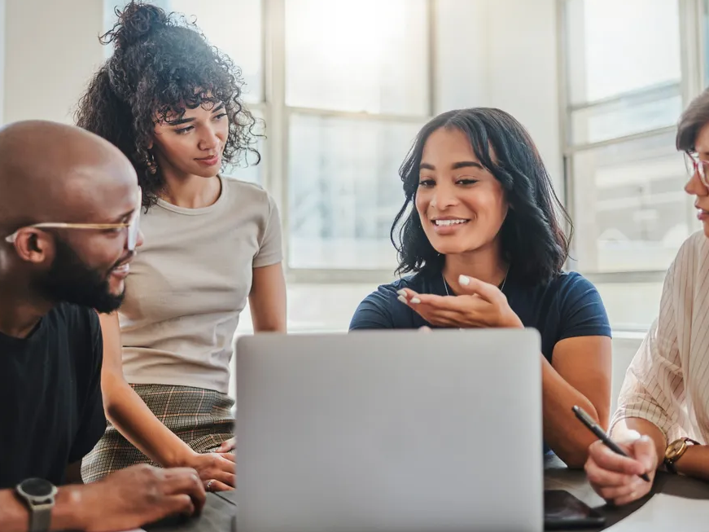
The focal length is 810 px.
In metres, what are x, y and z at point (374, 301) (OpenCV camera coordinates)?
(0.04, 0.08, 1.75)

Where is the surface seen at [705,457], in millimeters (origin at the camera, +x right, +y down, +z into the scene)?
(516, 281, 1186)

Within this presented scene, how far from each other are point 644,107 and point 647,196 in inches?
20.0

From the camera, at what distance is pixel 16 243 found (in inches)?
41.1

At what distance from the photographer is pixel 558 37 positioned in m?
5.05

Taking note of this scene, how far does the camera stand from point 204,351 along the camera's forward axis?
5.83 ft

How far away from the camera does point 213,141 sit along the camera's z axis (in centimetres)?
177

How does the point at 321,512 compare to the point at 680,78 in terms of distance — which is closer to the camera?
the point at 321,512

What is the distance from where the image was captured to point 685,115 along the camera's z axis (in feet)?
4.31

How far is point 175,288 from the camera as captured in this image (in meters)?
1.74

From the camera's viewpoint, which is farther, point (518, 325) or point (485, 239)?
point (485, 239)

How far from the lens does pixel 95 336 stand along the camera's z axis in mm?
1273

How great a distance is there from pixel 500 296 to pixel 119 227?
0.62 m

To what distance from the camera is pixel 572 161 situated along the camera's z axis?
5.01m

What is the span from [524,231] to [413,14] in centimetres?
378

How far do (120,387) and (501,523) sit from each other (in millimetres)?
941

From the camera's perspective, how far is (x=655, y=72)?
4430mm

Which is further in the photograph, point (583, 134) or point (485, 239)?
point (583, 134)

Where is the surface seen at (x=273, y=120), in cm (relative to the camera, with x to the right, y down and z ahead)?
(-47, -84, 474)

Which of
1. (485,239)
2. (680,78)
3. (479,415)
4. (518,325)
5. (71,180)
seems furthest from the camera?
(680,78)

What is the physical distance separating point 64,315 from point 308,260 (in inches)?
142

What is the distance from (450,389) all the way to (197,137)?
1128 millimetres

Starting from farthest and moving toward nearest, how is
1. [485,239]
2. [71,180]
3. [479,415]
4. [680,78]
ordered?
[680,78]
[485,239]
[71,180]
[479,415]
